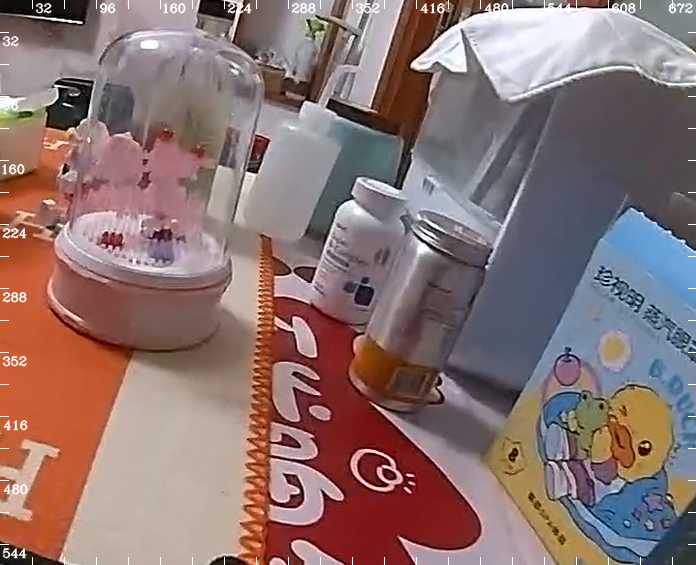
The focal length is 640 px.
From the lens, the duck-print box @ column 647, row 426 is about eleven inches away.
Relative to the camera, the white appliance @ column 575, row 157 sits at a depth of fifteen inches.
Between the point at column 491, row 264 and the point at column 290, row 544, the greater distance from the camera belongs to the point at column 491, row 264.
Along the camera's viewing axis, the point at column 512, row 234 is sixteen inches out.
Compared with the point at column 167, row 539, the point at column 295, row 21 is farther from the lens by sixty-six inches.
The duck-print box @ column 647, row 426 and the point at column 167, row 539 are nine inches apart.
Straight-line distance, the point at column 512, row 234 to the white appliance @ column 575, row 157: three inches.
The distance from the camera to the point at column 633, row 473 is eleven inches.
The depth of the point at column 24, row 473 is nine inches.
